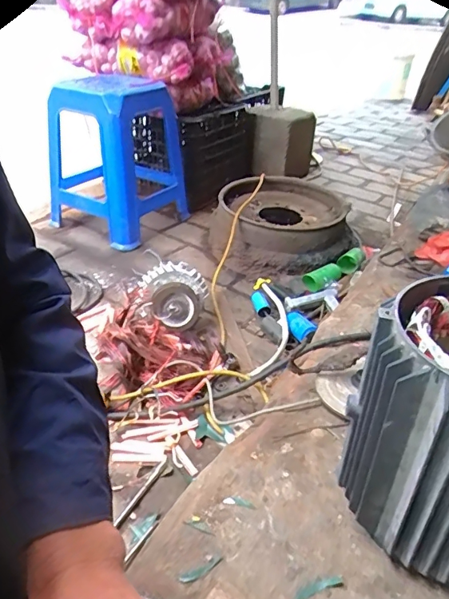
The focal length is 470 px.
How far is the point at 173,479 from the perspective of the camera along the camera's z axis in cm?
80.3

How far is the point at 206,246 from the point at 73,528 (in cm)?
137.9

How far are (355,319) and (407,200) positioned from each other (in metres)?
1.41

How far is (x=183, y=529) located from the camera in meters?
0.57

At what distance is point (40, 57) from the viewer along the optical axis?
1.81 meters

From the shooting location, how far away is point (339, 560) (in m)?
0.54

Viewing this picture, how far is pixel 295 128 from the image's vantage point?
250.4 centimetres

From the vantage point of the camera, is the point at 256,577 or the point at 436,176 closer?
the point at 256,577

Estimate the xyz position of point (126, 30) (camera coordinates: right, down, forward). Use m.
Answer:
(-0.343, -0.943, 1.642)

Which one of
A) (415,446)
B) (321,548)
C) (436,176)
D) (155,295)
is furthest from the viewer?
(436,176)

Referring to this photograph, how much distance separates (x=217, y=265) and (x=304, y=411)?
0.74 metres

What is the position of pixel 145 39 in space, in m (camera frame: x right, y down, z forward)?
(-0.271, -0.896, 1.612)

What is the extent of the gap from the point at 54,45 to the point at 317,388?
172.7 centimetres

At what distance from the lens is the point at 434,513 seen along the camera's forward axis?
0.47 meters

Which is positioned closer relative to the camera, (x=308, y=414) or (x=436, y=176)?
(x=308, y=414)

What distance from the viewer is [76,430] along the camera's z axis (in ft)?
1.10

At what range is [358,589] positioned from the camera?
50.9 cm

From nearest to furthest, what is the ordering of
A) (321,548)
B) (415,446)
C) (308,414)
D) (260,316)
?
(415,446) → (321,548) → (308,414) → (260,316)

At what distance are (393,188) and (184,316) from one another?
64.16 inches

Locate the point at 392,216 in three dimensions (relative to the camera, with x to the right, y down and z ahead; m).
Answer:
(0.737, -0.366, 2.051)

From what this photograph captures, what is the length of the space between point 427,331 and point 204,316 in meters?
0.79

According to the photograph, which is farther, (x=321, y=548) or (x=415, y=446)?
(x=321, y=548)

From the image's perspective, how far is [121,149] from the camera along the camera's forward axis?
1.39 meters
